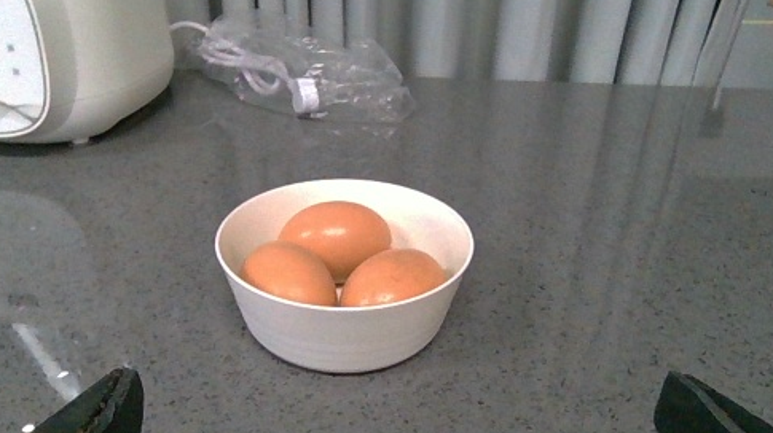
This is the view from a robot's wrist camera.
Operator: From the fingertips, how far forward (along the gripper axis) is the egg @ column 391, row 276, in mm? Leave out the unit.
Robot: 152
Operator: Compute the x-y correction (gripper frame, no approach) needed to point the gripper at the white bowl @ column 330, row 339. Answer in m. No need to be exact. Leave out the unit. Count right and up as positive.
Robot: [-0.01, -0.09]
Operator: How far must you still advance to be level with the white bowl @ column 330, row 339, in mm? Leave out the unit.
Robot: 131
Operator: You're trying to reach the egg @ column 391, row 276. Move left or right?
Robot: right
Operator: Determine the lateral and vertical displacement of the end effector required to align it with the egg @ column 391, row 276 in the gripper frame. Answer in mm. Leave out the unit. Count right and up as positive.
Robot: [14, -76]
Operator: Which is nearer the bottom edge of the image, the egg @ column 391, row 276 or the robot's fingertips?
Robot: the robot's fingertips
